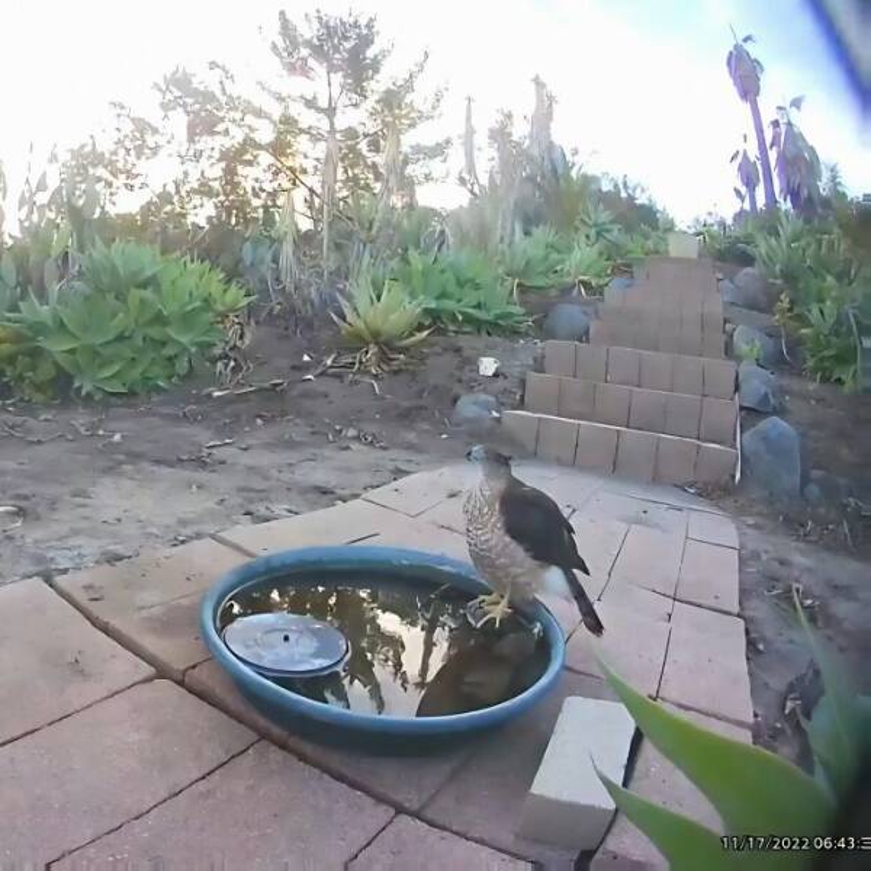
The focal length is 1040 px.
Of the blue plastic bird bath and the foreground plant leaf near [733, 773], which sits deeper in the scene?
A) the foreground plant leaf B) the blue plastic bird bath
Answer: B
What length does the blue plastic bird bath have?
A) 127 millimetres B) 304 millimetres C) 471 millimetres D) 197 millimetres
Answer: C
